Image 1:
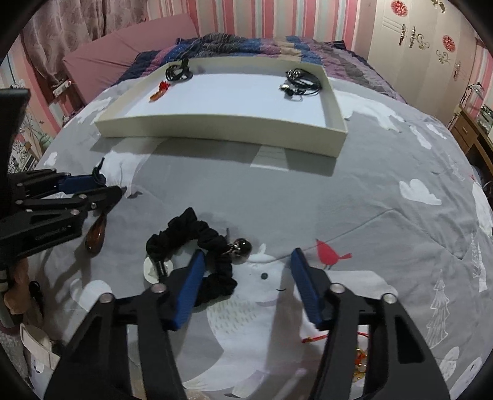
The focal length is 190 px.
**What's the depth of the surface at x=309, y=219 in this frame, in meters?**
0.15 meters

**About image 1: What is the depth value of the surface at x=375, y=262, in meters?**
0.12 meters

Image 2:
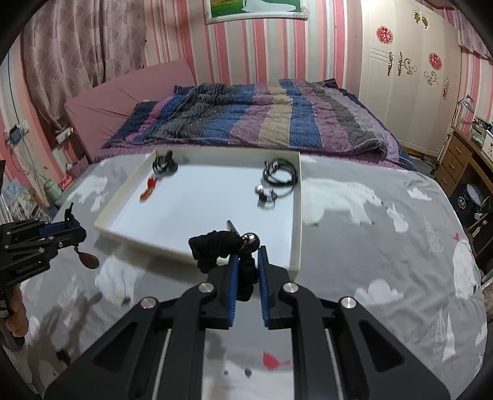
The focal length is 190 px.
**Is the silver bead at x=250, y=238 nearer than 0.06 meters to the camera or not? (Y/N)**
N

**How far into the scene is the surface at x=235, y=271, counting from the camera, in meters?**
0.09 meters

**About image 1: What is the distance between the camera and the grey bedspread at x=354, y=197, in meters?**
0.16 meters

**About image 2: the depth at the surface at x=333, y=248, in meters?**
0.24 meters

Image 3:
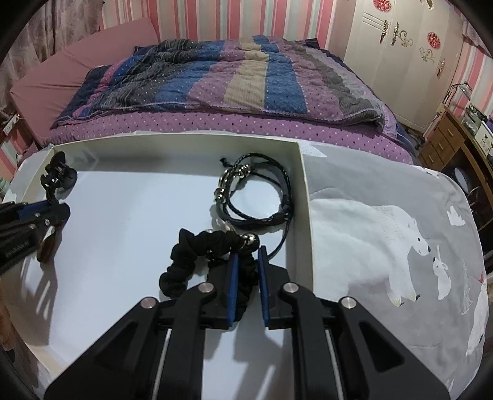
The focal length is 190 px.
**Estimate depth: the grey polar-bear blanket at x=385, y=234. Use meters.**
0.15 meters

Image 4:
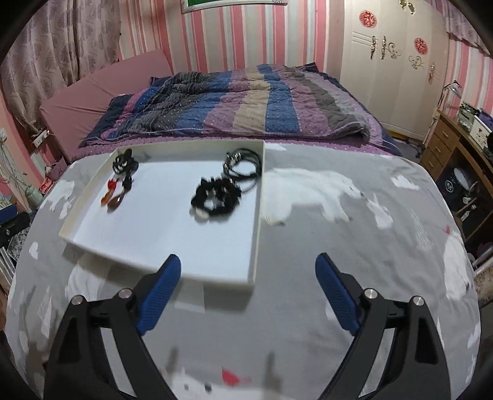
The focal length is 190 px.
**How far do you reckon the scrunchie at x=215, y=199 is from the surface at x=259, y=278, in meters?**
0.13 meters

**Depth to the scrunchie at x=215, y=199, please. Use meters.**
0.28 meters

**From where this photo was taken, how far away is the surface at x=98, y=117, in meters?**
1.16 meters

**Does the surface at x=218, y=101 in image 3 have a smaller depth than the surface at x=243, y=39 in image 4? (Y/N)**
Y

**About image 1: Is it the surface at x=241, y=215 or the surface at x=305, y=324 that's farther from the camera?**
the surface at x=241, y=215

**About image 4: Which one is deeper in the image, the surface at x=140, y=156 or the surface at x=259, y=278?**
the surface at x=140, y=156

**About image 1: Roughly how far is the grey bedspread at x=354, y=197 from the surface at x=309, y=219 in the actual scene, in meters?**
0.05 meters

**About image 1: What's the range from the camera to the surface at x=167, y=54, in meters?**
1.08 meters

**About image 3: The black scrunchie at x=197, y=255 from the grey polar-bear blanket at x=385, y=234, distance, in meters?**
0.17 meters

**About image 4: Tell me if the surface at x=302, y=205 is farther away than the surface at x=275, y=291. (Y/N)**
Y

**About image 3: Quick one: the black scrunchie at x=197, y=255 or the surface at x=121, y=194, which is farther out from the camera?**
the surface at x=121, y=194

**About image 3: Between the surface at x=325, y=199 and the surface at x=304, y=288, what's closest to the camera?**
the surface at x=304, y=288

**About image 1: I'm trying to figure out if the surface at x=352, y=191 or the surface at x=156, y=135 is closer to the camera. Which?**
the surface at x=352, y=191

